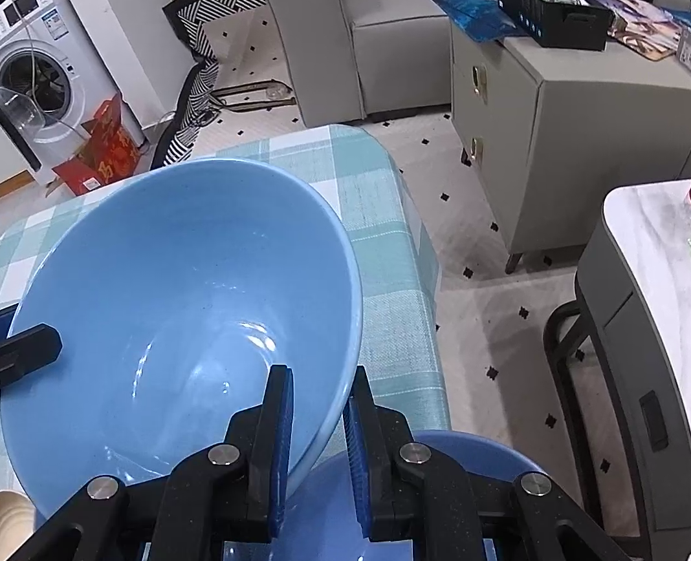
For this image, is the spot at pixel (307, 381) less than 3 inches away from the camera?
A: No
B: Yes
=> A
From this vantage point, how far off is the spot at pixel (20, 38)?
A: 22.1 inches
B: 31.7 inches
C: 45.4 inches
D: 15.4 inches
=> B
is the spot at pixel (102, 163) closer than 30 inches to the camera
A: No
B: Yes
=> A
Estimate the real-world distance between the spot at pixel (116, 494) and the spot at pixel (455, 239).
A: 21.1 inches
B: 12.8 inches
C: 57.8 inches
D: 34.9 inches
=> D
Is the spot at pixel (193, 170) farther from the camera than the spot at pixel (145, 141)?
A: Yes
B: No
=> B
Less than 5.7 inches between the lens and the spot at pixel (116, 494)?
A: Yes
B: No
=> A
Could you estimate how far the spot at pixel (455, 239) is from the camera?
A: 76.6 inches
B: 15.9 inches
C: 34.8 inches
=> C
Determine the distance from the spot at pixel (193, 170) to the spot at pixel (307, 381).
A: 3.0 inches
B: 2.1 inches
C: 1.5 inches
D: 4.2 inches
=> D
